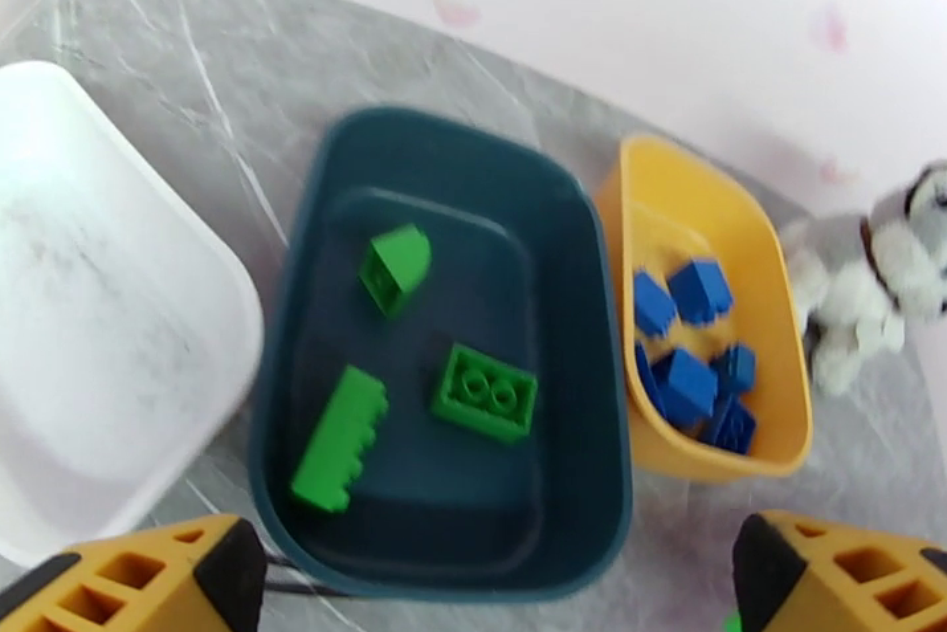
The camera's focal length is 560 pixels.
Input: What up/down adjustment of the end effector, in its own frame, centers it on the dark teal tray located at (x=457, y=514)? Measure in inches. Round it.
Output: Shift 5 inches down.
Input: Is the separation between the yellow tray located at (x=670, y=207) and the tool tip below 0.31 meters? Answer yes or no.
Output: No
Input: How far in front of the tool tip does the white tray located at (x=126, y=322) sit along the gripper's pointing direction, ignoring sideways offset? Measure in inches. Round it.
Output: About 5 inches along the axis.
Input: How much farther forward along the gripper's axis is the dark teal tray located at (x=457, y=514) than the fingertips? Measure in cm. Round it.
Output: That'd be 12 centimeters.
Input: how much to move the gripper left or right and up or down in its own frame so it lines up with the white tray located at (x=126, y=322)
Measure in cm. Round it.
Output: The gripper should go 19 centimeters to the left and 4 centimeters down.
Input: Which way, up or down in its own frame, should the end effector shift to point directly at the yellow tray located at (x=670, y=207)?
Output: It's down.
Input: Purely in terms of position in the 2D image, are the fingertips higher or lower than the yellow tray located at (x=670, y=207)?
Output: In the 2D image, the fingertips appear lower than the yellow tray located at (x=670, y=207).
